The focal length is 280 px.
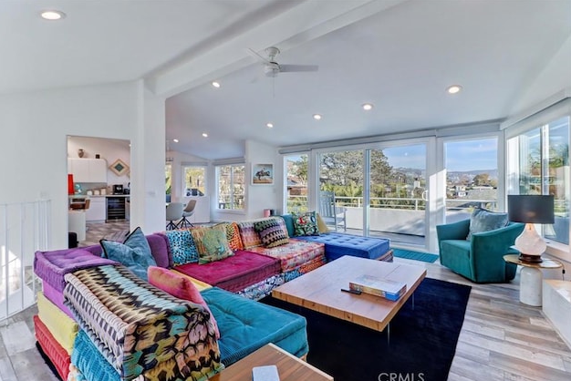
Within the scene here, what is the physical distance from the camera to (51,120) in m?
3.99

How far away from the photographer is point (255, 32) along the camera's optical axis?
2.90 metres

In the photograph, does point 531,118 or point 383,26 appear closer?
point 383,26

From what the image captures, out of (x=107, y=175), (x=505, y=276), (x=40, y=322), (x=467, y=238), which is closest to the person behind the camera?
(x=40, y=322)

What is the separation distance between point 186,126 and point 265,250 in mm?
4247

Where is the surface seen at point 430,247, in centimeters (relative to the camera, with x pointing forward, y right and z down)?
(521, 263, 104)

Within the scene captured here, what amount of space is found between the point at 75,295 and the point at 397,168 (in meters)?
5.47

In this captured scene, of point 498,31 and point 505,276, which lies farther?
point 505,276

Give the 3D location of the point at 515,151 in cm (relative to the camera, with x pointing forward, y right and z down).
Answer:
(453, 363, -61)

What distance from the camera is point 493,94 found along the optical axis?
379 centimetres

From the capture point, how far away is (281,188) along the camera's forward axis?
25.0 feet

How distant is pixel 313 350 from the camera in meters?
2.15

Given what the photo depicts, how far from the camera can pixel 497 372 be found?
1912 mm

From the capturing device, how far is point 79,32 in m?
2.50

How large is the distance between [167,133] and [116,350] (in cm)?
713

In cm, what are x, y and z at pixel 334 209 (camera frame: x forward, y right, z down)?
(656, 112, 43)

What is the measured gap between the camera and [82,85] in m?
4.04

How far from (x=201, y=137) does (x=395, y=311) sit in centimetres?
636

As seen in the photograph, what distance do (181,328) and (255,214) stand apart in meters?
6.19

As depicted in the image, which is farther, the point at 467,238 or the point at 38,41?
the point at 467,238

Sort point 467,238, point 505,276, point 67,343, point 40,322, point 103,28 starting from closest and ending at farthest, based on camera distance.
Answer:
point 67,343
point 40,322
point 103,28
point 505,276
point 467,238

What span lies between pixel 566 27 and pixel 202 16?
319cm

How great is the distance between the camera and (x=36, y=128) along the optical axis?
393 cm
